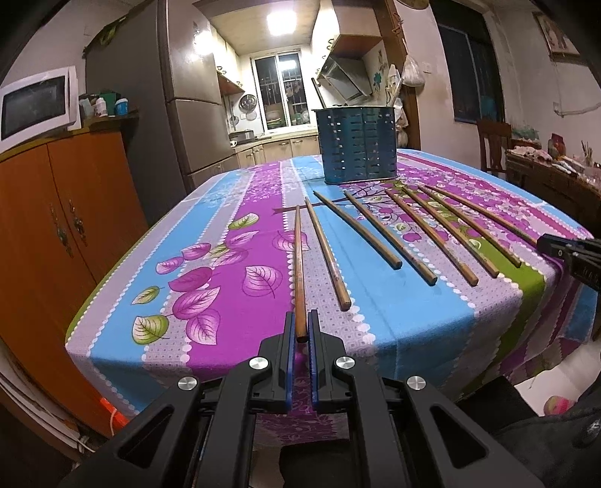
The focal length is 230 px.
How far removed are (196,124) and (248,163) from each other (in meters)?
1.16

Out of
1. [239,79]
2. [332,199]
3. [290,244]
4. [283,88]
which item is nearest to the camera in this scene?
[290,244]

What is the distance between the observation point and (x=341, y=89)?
243.0 cm

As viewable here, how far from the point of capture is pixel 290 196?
390mm

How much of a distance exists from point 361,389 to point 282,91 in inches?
158.43

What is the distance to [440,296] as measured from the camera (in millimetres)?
142

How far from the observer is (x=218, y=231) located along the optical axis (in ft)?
1.01

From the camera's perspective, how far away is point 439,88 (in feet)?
4.05

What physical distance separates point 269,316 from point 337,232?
12.9 centimetres

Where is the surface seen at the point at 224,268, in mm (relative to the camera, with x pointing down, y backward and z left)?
(23, -220, 74)

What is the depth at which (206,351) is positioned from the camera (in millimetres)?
132

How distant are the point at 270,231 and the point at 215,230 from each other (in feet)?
0.30

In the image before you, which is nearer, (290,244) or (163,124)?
(290,244)

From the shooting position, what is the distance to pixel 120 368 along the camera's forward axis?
12.3 centimetres

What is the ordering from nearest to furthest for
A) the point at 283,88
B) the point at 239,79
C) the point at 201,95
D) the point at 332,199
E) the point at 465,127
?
1. the point at 332,199
2. the point at 201,95
3. the point at 465,127
4. the point at 239,79
5. the point at 283,88

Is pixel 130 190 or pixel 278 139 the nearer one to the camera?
pixel 130 190

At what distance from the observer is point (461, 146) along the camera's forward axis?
1450 mm

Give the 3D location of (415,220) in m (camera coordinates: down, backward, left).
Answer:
(-0.029, -0.246, -0.133)

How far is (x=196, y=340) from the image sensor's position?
141mm

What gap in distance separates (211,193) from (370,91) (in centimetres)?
231.0

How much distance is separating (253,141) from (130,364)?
128.97 inches

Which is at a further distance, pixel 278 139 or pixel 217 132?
pixel 278 139

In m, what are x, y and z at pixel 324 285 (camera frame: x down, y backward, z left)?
(0.032, -0.175, -0.018)
